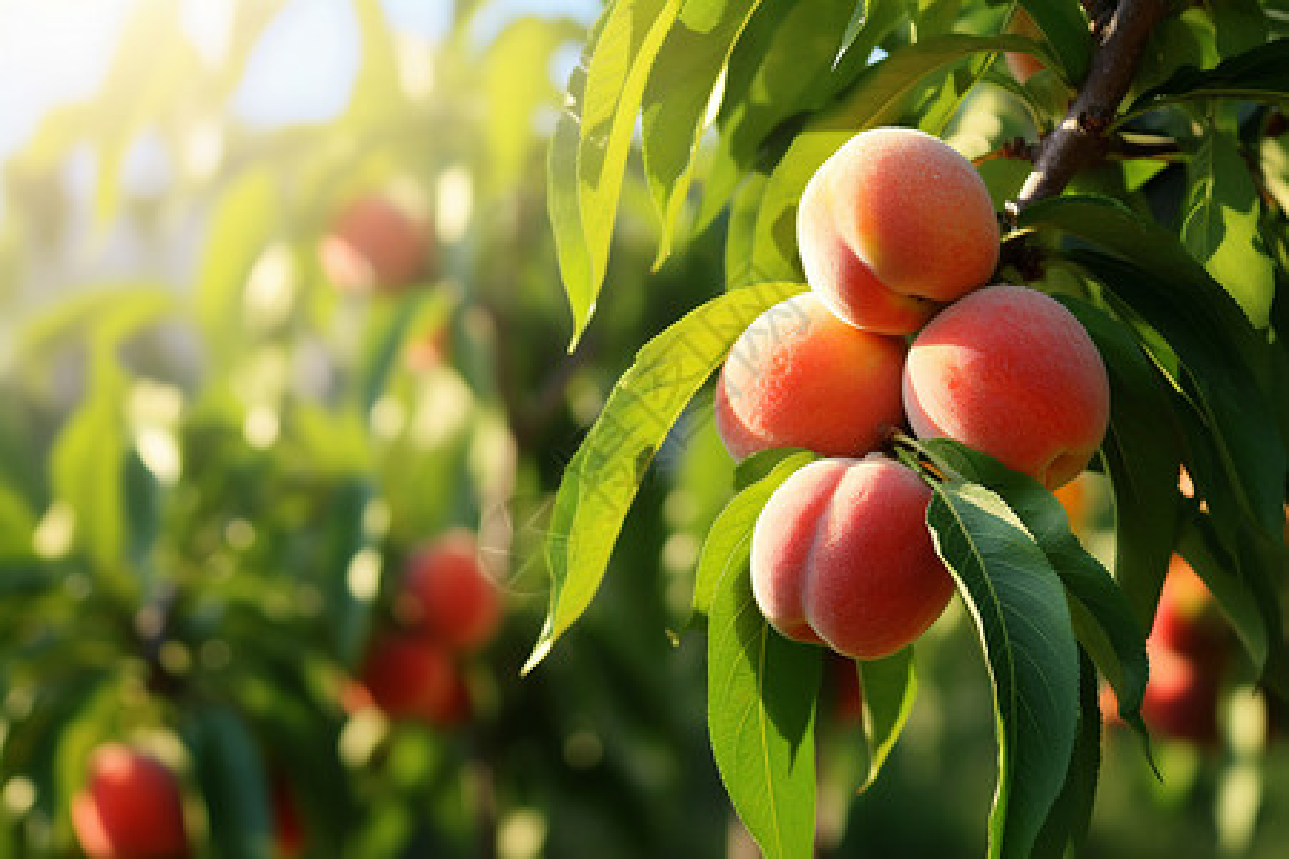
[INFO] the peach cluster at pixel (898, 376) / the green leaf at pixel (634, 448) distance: 98 mm
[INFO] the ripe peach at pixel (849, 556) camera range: 758 mm
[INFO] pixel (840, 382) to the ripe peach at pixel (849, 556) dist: 73 mm
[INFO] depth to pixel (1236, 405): 805 mm
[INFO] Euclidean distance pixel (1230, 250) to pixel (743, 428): 194 mm
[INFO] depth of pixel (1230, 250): 841 mm
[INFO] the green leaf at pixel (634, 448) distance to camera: 816 mm
